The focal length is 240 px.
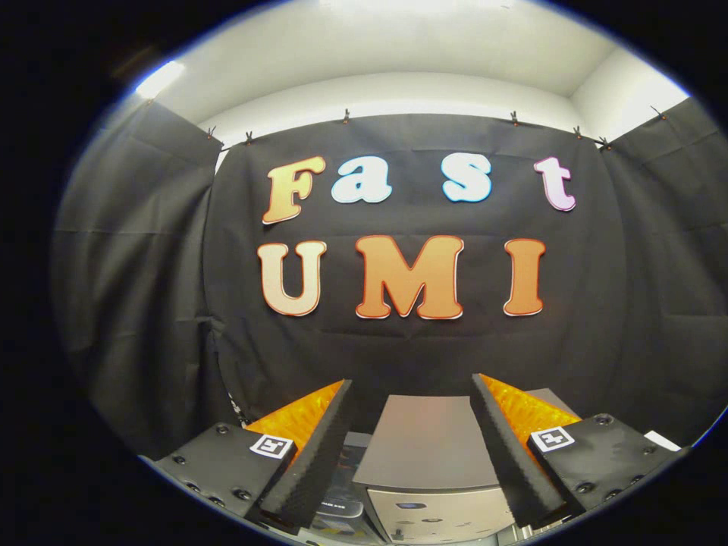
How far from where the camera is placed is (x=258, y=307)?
96.4 centimetres

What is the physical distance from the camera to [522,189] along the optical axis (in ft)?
2.379

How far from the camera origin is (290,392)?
0.923 meters

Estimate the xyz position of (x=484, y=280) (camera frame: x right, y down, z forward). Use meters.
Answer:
(0.404, 0.027, 0.757)

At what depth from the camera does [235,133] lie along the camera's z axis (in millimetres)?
1131

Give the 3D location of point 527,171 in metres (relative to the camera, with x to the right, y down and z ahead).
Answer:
(0.618, -0.478, 0.722)

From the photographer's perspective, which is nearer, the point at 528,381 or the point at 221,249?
the point at 528,381

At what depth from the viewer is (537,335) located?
69.7cm

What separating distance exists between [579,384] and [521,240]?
0.791m

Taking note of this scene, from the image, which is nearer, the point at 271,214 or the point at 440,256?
the point at 440,256

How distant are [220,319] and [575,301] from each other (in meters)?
1.483

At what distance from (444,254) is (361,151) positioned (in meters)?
0.597

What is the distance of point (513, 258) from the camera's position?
733mm

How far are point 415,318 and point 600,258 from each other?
0.824 metres

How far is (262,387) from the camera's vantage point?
952 mm

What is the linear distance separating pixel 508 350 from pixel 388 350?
44.0 cm

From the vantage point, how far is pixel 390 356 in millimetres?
826

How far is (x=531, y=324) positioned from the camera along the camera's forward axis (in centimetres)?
70.5

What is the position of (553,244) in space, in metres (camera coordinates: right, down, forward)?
(0.688, -0.128, 0.693)

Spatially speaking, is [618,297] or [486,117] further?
[486,117]

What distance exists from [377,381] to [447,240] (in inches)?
25.39
